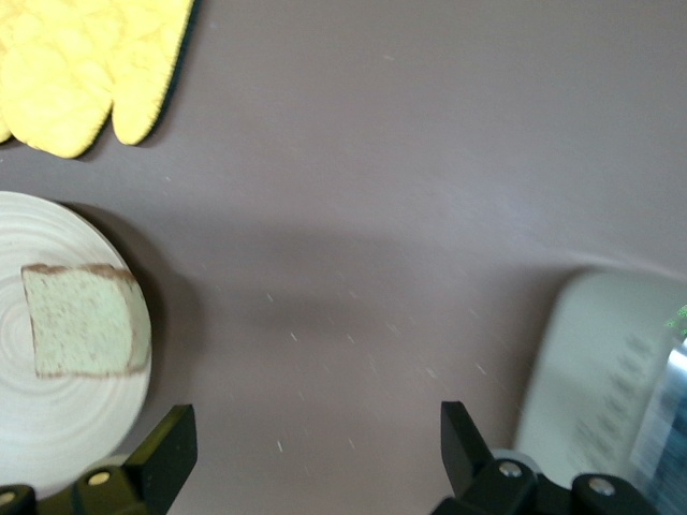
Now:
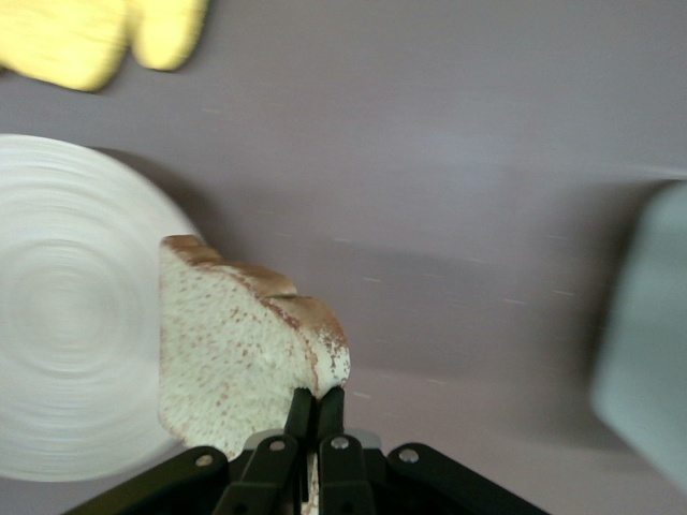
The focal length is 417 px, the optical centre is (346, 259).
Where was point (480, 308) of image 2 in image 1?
[398, 375]
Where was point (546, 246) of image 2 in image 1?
[465, 320]
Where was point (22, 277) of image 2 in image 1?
[3, 305]
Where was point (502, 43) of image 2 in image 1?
[422, 131]
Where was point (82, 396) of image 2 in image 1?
[36, 415]
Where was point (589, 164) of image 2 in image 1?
[508, 244]
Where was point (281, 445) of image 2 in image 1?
on the gripper
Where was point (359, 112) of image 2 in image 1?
[290, 185]
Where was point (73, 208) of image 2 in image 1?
[48, 252]
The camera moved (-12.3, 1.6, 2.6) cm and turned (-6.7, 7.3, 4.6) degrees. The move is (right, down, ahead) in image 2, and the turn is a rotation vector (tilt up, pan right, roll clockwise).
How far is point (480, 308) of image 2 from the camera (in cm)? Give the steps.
Match in image 1: (398, 375)
Lens distortion: small
With the camera's turn undone = (398, 375) rotated by (6.7, -7.3, -4.6) degrees = (351, 321)
Shift in x = 351 - 480 = -129 px
Pixels from centre = 351 - 346 = 5 px
Depth = (focal length * move right - pixels from centre * move ahead) / shift = (417 * (-12.3) - 5 * 2.6) / (-129) = (-5129.1 - 13) / (-129) = -5142.1 / (-129) = 39.9 cm
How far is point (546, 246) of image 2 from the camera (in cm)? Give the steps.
Match in image 1: (465, 320)
Lens distortion: small
With the camera's turn undone = (465, 320) rotated by (6.7, -7.3, -4.6) degrees = (411, 263)
Shift in x = 411 - 546 = -135 px
Pixels from centre = 411 - 346 = 65 px
Depth = (focal length * move right - pixels from centre * move ahead) / shift = (417 * (-12.3) - 65 * 2.6) / (-135) = (-5129.1 - 169) / (-135) = -5298.1 / (-135) = 39.2 cm
